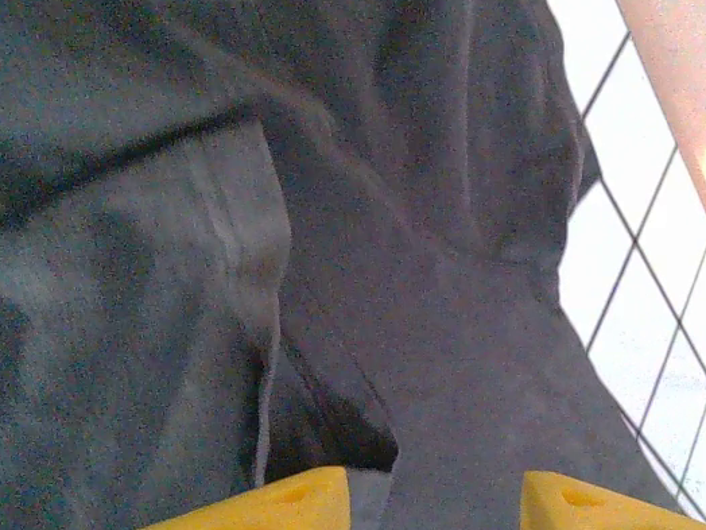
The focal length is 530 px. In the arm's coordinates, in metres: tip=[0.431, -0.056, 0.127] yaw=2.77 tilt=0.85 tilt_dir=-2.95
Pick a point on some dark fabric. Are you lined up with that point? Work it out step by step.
Dark fabric: pixel (395, 105)
Where the gripper would land, going straight down: (195, 391)
Gap right in the image ~ 0.085 m
Gap up in the image ~ 0.112 m
Image right, in the arm's axes = (cos(yaw), sin(yaw)) = (cos(2.77), sin(2.77)) = (-0.932, 0.363)
Image up, in the arm's axes = (-sin(yaw), cos(yaw)) = (-0.363, -0.932)
Move = gap right * image right + gap up * image up = 0.085 * (-0.932, 0.363) + 0.112 * (-0.363, -0.932) = (-0.120, -0.074) m
New position = tip + move = (0.431, -0.056) + (-0.120, -0.074) = (0.311, -0.130) m
Distance to move = sqrt((-0.120)**2 + (-0.074)**2) = 0.141 m
Lined up (within 0.02 m)? 0.141 >= 0.02, so no
